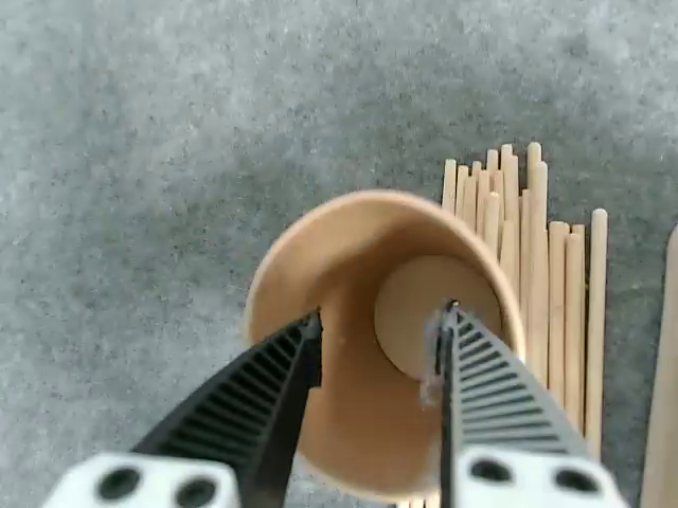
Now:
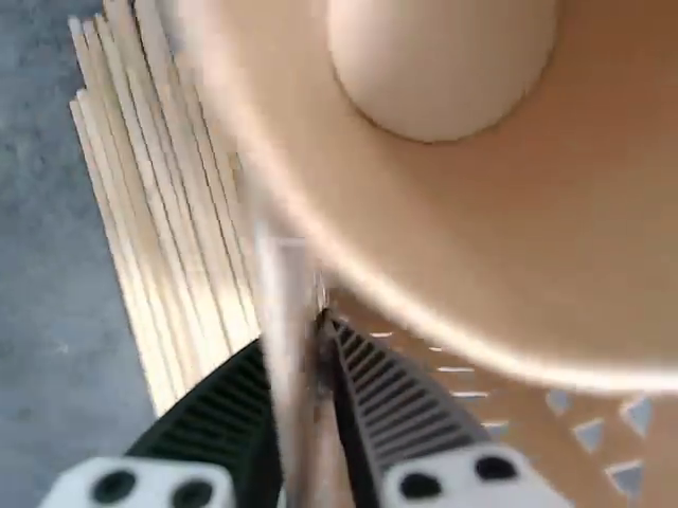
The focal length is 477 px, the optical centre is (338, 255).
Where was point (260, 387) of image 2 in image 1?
on the gripper
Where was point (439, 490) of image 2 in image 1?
on the gripper
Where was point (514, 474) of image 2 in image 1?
on the gripper
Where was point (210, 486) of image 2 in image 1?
on the gripper
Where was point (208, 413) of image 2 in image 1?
on the gripper
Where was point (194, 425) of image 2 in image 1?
on the gripper
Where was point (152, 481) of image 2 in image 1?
on the gripper
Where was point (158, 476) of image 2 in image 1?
on the gripper
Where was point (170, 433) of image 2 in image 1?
on the gripper
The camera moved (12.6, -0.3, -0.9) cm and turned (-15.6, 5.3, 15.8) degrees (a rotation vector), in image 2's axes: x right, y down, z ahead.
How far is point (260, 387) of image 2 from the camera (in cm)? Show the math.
In image 1: it moves with the camera, so can't triangulate
Depth by eye: about 10.1 cm
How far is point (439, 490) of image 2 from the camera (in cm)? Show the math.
In image 1: it moves with the camera, so can't triangulate
Depth by eye: about 7.3 cm
